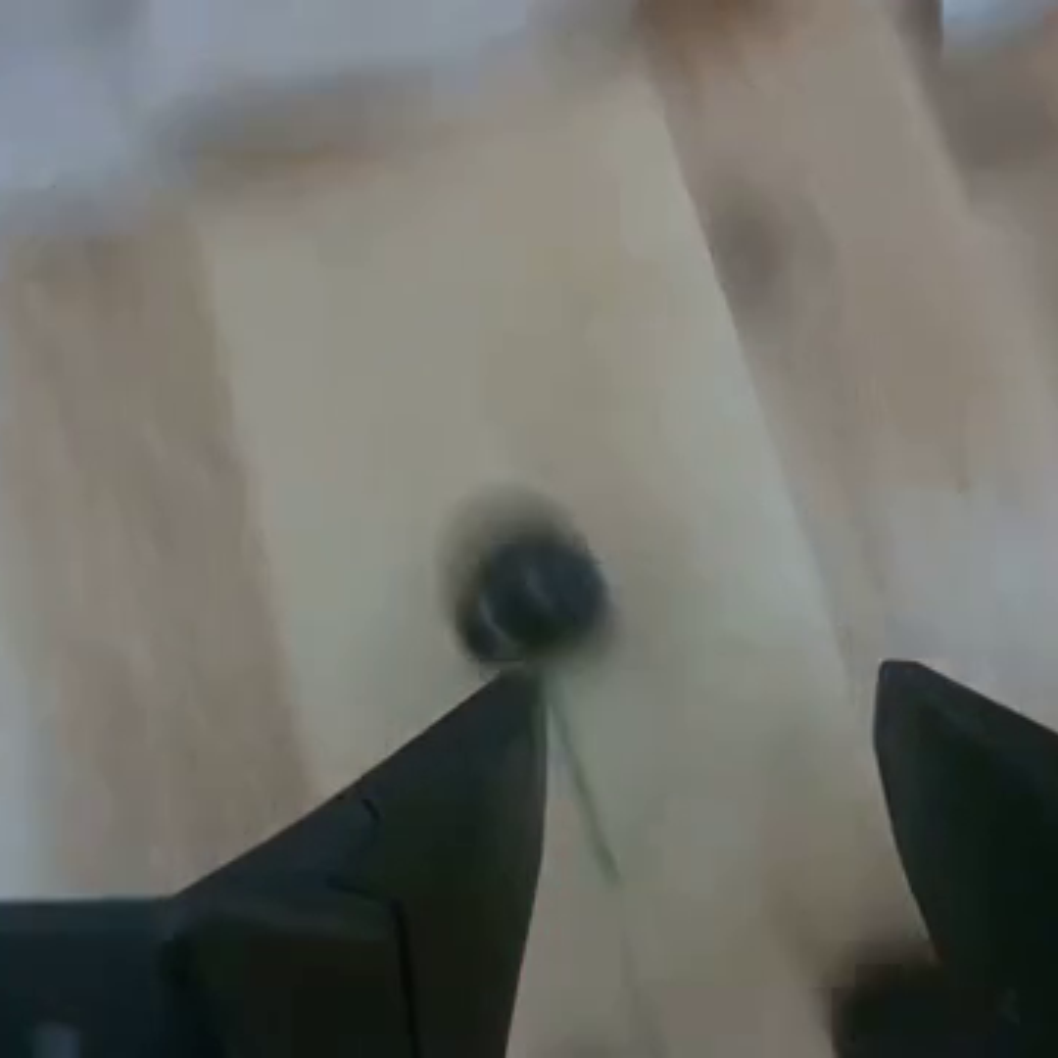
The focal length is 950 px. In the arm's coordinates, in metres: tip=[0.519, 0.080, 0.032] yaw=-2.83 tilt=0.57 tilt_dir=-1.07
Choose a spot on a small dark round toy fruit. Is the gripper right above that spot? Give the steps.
Small dark round toy fruit: pixel (533, 598)
Going straight down, the gripper lands at: (719, 704)
Gap right in the image ≈ -0.026 m
Gap up in the image ≈ 0.015 m
Image right, in the arm's axes = (cos(yaw), sin(yaw)) = (cos(-2.83), sin(-2.83)) = (-0.952, -0.307)
Image up, in the arm's axes = (-sin(yaw), cos(yaw)) = (0.307, -0.952)
Move = gap right · image right + gap up · image up = -0.026 · (-0.952, -0.307) + 0.015 · (0.307, -0.952) = (0.029, -0.006) m
Target = tip + move = (0.519, 0.080) + (0.029, -0.006) = (0.548, 0.074) m
Distance to move = √(0.029² + (-0.006)²) = 0.030 m
Lined up (within 0.02 m)? 0.030 ≥ 0.02, so no
